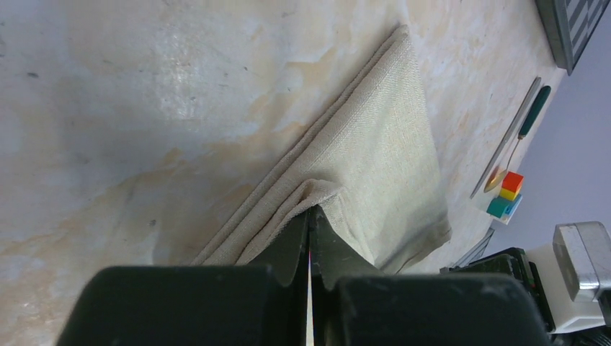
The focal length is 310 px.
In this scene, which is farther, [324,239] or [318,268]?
[324,239]

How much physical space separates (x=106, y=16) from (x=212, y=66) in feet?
0.104

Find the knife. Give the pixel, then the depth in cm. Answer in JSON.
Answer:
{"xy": [517, 117], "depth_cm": 43.2}

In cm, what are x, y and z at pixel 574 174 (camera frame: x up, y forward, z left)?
(-0.3, 61.7, -53.0)

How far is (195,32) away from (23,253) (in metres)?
0.081

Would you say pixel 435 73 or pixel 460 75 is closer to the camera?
pixel 435 73

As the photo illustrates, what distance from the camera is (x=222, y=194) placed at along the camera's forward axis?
0.129 m

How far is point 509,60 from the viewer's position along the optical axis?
0.315 meters

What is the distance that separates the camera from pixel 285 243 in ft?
0.317

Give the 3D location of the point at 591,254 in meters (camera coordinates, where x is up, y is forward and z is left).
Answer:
(-0.051, 0.191, -0.174)

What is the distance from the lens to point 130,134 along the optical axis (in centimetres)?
9.4

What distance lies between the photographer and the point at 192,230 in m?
0.125

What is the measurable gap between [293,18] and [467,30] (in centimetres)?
16.5

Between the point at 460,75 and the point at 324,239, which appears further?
the point at 460,75

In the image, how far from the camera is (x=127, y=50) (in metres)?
0.085

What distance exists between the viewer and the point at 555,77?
515 mm

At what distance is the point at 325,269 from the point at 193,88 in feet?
0.233

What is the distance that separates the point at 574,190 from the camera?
621 millimetres
